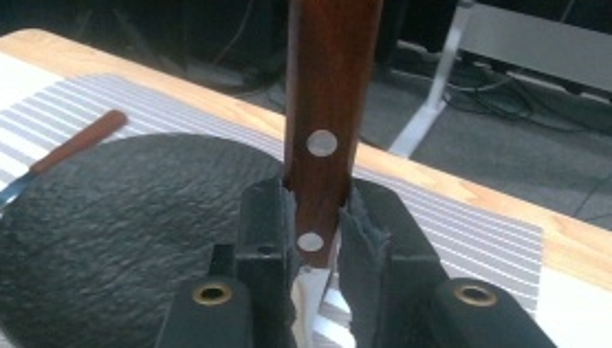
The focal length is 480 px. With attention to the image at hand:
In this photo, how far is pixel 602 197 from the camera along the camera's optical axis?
1.489 metres

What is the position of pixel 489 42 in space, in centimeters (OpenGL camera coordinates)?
(57.7, 41.3, -158.2)

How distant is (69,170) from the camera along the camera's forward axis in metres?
0.326

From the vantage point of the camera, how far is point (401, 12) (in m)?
1.551

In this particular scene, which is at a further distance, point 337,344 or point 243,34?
point 243,34

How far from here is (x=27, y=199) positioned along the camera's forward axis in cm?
29.8

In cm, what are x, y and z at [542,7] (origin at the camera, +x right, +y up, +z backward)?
(76.9, 54.2, -165.0)

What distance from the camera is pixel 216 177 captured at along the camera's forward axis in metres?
0.347

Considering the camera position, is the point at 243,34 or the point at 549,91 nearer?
the point at 243,34

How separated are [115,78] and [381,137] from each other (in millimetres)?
1194

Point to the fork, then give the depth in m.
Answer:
(333, 64), 0.077 m

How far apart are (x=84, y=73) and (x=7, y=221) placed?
269mm

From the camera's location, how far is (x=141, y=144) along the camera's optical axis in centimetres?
35.7

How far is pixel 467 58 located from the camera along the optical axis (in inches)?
79.12

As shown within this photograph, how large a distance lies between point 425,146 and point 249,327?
1.587 metres

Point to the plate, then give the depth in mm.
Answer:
[119, 238], 299 mm

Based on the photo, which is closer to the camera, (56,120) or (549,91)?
(56,120)

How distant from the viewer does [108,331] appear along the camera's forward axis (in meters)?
0.244

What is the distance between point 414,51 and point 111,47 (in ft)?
4.126
